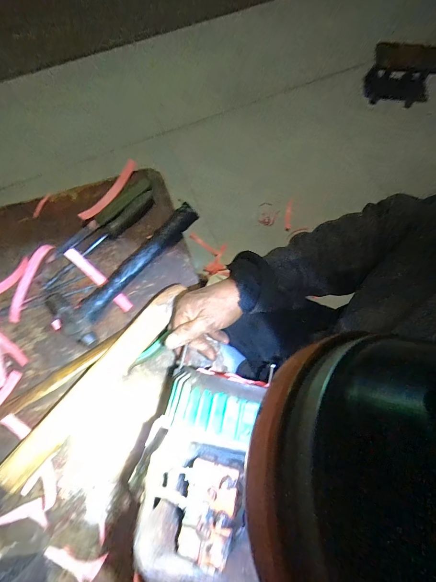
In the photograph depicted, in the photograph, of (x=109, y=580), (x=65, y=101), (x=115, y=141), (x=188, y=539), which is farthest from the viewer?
(x=115, y=141)

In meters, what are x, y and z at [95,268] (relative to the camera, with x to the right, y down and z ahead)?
(-0.215, -0.039, 0.476)

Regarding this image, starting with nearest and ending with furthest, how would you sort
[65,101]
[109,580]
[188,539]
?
1. [188,539]
2. [109,580]
3. [65,101]

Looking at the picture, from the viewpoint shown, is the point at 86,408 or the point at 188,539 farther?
the point at 86,408

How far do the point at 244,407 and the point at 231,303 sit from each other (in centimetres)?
13.3

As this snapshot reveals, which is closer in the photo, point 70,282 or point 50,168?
point 70,282

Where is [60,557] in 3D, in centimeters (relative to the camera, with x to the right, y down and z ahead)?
(-21.7, 36.7, 37.6)

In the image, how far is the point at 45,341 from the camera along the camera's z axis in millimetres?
450

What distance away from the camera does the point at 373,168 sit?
38.68 inches

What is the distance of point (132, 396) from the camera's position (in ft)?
1.44

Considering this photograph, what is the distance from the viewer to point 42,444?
0.41 metres

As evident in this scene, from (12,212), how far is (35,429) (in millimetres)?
379

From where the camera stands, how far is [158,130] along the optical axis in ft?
3.82

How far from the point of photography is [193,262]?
3.705ft

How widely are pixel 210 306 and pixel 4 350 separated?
1.166ft

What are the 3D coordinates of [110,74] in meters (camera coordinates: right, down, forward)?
(-0.425, -0.855, 1.077)

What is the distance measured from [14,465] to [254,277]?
435 millimetres

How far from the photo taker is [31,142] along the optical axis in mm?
1223

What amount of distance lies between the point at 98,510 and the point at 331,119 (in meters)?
0.97

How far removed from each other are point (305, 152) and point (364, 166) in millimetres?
224

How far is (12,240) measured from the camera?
49.2 cm

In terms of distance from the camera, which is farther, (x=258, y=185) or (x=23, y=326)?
(x=258, y=185)

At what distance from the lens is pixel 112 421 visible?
1.409 feet
